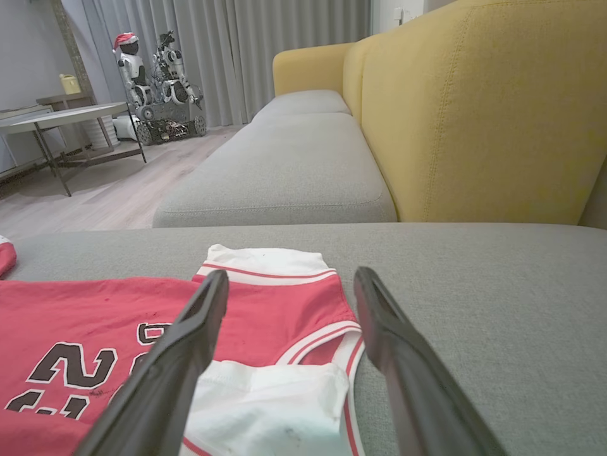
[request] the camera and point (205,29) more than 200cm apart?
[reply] yes
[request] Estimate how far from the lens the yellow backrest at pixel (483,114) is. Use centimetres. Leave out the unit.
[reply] 51.0
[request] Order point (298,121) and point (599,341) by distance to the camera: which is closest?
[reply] point (599,341)
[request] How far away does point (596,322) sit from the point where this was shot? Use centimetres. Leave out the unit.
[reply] 27.5
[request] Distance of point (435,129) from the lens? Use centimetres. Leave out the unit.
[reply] 54.8
